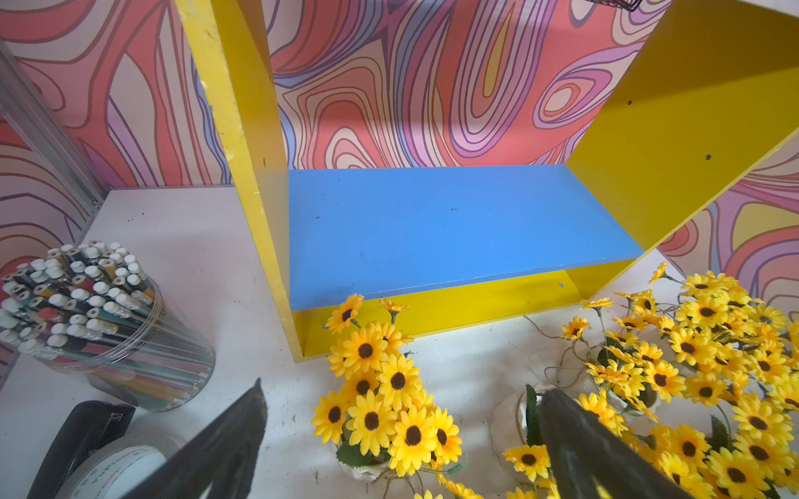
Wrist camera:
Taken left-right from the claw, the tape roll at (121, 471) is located 0.280 m to the left.
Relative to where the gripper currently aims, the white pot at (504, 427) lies 0.123 m to the right and 0.245 m down.
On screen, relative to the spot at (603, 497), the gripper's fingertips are higher.
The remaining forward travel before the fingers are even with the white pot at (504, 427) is 0.144 m.
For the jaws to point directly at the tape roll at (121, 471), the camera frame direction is down.
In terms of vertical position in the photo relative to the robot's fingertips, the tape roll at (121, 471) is further down.
